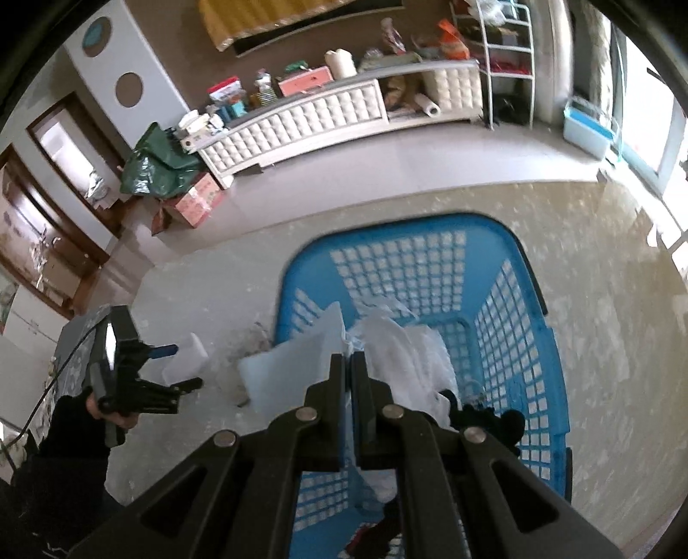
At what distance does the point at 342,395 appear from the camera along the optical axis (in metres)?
0.091

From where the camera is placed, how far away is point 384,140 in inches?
50.59

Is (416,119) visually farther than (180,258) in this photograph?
Yes

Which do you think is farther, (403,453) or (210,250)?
(210,250)

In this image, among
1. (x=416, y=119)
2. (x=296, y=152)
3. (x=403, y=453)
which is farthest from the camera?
(x=296, y=152)

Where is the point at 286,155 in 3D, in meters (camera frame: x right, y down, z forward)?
(-0.359, -0.825, 1.382)

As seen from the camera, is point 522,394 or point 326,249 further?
point 326,249

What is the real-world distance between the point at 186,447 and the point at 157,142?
157.4cm

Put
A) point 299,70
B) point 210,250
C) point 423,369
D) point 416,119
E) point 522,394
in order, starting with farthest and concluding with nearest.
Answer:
point 416,119 → point 299,70 → point 210,250 → point 423,369 → point 522,394

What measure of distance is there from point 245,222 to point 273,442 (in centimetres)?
134.6

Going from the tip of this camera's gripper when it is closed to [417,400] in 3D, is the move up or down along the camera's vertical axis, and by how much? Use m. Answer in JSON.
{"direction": "down", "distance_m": 0.036}

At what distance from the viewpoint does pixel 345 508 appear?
17.8 cm

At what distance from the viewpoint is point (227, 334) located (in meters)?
0.339

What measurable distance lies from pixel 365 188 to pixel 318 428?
1159 millimetres

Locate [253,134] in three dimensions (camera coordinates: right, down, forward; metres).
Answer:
(-0.540, -0.918, 1.241)

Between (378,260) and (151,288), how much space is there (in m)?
0.539

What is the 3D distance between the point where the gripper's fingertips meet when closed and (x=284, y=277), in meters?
0.090

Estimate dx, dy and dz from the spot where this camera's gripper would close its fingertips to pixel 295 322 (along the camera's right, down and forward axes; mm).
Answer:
(-38, -16, 58)

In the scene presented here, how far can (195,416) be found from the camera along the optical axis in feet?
0.933

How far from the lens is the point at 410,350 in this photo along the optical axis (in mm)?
191

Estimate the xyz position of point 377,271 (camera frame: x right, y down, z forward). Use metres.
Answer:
(0.027, -0.020, 0.228)

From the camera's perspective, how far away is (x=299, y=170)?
1347mm

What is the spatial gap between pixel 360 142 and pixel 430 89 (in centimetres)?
55.7

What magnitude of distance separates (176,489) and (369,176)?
1267 millimetres

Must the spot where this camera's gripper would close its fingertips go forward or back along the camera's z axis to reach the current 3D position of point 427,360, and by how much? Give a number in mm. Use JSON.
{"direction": "forward", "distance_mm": 64}

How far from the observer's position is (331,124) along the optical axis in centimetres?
123.7

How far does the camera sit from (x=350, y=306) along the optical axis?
0.245 metres
